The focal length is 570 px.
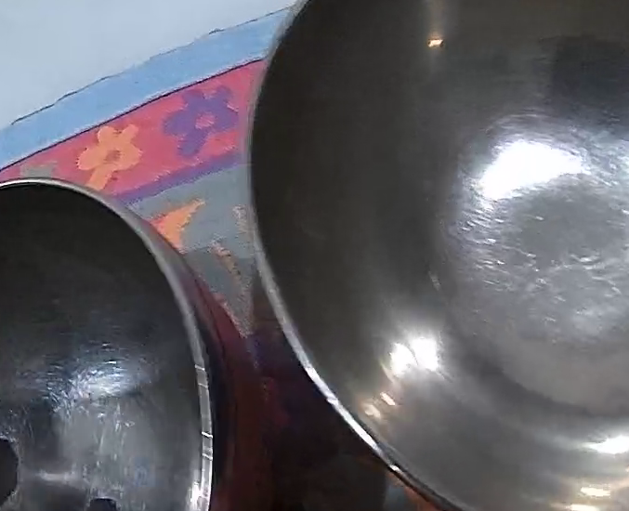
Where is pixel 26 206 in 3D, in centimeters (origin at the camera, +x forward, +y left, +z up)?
(12.0, 6.5, 1.3)

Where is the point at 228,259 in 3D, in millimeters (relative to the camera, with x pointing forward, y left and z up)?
(161, 24, -1)

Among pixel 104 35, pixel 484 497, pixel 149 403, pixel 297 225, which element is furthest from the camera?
pixel 104 35

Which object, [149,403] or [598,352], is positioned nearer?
[598,352]

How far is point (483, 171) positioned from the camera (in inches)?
4.50

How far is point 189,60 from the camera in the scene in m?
0.203

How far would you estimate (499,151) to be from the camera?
114mm

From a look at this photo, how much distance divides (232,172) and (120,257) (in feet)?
0.191

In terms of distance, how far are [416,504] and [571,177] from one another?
79mm

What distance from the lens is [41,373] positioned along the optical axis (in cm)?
13.9

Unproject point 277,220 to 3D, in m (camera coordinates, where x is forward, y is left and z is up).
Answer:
(0.090, 0.006, 0.005)

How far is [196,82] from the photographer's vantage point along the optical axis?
0.196 metres

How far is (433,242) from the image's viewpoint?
11.1cm

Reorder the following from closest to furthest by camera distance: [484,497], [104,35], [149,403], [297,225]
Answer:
1. [484,497]
2. [297,225]
3. [149,403]
4. [104,35]

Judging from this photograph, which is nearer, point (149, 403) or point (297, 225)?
point (297, 225)

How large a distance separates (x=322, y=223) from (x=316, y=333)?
2.2cm

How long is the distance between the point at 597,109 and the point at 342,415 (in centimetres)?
8.4

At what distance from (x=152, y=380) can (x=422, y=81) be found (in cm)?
9.2

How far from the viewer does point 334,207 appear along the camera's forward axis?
0.100m

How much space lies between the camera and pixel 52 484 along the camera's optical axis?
135 millimetres

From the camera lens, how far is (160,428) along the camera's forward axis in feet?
0.427

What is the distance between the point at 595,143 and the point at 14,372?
154mm
